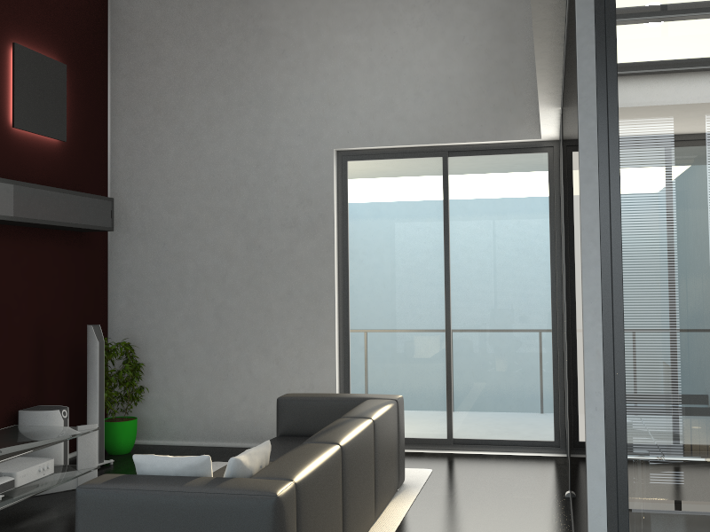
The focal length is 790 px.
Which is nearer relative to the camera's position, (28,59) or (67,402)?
(28,59)

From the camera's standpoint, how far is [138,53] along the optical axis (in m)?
7.62

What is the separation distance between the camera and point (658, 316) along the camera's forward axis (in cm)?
216

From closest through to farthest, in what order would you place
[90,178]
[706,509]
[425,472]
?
1. [706,509]
2. [425,472]
3. [90,178]

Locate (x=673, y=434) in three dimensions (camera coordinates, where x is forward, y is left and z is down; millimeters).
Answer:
(2142, -877, 466)

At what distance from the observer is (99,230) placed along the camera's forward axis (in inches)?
276

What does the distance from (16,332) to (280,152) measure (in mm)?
2687

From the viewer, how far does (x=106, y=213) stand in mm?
7077

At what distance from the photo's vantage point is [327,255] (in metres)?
7.12

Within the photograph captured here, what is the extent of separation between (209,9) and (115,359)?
3.44 metres

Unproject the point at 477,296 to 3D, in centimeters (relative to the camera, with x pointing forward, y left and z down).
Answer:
(692, -108, 27)

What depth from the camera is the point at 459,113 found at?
6846 millimetres

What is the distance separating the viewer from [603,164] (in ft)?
7.19

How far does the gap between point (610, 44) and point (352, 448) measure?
2783 millimetres

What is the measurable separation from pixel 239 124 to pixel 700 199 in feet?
18.8

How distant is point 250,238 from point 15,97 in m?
2.26

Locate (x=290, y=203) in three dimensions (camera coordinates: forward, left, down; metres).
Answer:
(7.22, 0.59, -0.57)

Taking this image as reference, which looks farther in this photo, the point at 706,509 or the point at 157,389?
the point at 157,389

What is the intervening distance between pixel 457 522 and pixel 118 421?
11.4 feet

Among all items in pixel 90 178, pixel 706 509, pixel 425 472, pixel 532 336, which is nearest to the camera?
pixel 706 509

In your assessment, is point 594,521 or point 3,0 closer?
point 594,521

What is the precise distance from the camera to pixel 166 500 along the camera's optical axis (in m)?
3.30

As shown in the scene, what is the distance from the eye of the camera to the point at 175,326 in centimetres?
748
